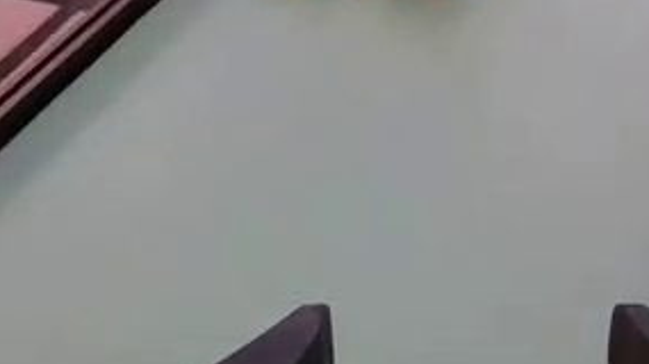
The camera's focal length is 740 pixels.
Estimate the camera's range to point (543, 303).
27.9 cm
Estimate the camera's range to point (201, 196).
35.2 cm
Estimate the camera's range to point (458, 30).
40.6 cm
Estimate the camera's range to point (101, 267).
33.1 cm
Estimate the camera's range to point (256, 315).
29.9 cm
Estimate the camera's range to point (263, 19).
44.3 cm
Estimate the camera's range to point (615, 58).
36.7 cm
